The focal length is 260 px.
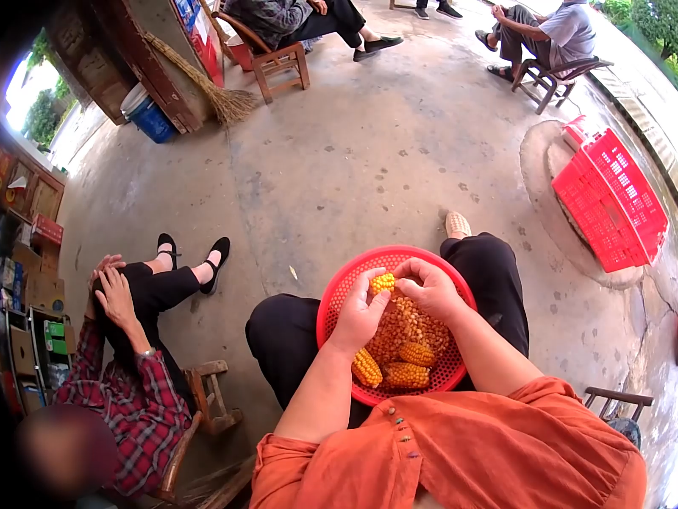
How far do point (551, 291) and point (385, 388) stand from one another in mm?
896

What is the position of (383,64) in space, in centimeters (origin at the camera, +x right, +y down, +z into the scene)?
(24.2, -122.2, 134.2)

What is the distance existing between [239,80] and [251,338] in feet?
6.031

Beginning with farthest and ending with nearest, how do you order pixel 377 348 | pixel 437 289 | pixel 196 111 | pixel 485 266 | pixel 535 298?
pixel 196 111 > pixel 535 298 > pixel 377 348 > pixel 485 266 > pixel 437 289

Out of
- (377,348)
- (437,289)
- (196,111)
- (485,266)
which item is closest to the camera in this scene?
(437,289)

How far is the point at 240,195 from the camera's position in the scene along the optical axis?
1113mm

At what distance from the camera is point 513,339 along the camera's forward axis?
38.3 centimetres

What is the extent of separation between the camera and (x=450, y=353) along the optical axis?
46.9 centimetres

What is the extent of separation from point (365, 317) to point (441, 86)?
1.511m

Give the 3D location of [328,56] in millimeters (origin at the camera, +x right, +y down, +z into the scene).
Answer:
(-126, -1373, 1446)

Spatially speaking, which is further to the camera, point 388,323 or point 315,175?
point 315,175

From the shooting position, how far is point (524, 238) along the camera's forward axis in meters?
0.910

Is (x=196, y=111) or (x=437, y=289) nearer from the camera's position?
(x=437, y=289)

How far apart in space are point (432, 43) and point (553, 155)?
4.269ft

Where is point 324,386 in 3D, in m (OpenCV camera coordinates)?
(-0.028, 0.203, 0.366)

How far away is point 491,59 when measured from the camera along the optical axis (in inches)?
53.43

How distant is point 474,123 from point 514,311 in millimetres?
1156

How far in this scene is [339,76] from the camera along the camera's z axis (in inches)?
52.17

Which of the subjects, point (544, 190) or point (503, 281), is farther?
point (544, 190)

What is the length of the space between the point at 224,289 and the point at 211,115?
105.8 centimetres

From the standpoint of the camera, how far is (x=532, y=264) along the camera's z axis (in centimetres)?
87.6

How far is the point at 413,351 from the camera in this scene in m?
0.457

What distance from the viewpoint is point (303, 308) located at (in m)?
0.485
